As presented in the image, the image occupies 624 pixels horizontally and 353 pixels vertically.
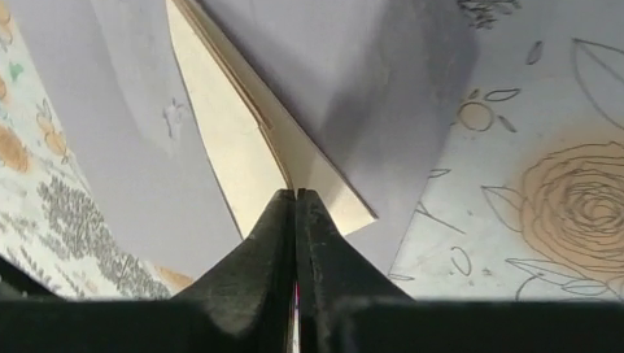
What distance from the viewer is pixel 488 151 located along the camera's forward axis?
14.1cm

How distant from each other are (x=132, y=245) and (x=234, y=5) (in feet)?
0.483

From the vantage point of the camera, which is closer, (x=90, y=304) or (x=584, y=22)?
(x=90, y=304)

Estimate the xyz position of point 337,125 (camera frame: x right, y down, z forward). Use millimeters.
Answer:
(7, -15, 159)

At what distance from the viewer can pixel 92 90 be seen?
204 millimetres

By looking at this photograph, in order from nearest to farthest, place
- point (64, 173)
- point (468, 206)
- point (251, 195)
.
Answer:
point (468, 206), point (251, 195), point (64, 173)

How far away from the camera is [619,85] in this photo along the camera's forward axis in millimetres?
116

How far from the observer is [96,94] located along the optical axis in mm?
204

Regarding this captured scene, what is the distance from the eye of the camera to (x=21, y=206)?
29.5 centimetres

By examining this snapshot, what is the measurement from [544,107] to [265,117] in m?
0.077

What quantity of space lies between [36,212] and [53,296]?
85 mm

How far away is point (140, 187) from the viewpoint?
22.7 centimetres

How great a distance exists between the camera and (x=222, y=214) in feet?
0.691

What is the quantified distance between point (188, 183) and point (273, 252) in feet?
0.384

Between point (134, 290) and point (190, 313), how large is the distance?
26.8 centimetres

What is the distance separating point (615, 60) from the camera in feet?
0.373

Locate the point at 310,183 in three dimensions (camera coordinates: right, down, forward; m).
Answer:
(0.000, 0.002, 0.173)

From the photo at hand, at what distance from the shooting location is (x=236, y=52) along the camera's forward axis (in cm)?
15.9

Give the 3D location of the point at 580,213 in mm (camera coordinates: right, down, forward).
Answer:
(66, 9, 139)

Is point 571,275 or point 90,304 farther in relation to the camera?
point 571,275

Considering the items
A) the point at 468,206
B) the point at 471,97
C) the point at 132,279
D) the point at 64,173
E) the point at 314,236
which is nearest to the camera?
the point at 314,236

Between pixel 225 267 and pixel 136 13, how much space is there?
0.108m

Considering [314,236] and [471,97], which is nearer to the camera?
[314,236]
